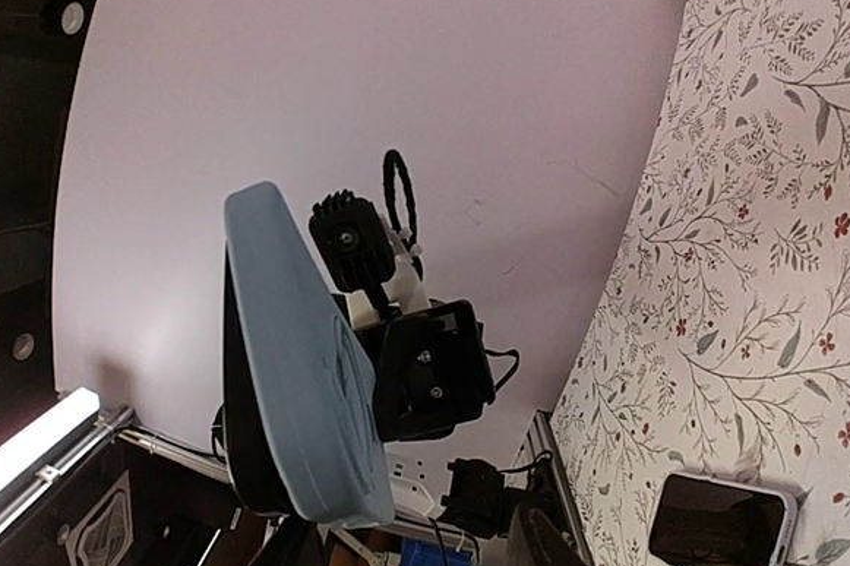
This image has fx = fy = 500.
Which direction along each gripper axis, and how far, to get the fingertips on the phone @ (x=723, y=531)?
Right: 0.213 metres, then down: 0.177 metres, then forward: 0.101 metres

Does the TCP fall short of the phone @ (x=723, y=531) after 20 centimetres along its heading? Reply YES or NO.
NO

